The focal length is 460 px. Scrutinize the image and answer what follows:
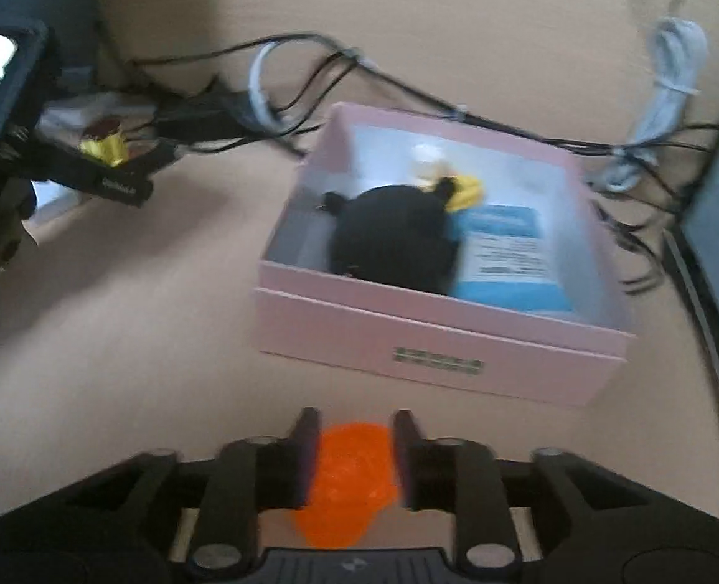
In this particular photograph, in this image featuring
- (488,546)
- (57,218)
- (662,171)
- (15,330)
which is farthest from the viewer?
(662,171)

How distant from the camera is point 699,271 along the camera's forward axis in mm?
311

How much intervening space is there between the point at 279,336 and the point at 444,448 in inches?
6.59

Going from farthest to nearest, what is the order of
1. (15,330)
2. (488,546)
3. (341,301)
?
(15,330) > (341,301) > (488,546)

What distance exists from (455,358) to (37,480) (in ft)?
0.776

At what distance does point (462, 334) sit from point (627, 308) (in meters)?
0.094

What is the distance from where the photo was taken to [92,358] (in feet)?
0.811

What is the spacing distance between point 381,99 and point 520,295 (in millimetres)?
270

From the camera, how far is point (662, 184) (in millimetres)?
389

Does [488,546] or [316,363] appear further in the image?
[316,363]

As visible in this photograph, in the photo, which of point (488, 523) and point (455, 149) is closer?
point (488, 523)

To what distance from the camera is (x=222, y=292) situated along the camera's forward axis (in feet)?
0.964

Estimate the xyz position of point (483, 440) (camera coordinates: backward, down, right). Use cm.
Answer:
(-23.9, 8.0, 6.8)

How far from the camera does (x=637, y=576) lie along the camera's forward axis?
4.5 centimetres

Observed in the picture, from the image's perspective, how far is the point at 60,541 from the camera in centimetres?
5.0

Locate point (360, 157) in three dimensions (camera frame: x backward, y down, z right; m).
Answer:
(-0.375, -0.111, 0.001)

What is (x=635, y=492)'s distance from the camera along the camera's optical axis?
0.067 meters

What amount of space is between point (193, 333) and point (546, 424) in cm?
21.6

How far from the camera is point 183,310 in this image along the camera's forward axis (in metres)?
0.280

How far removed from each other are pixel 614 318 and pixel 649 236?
0.225m

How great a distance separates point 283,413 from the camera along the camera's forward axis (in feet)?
0.788

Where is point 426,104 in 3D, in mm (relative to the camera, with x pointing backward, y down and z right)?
(-398, -171, 61)

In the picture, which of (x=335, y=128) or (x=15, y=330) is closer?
(x=15, y=330)
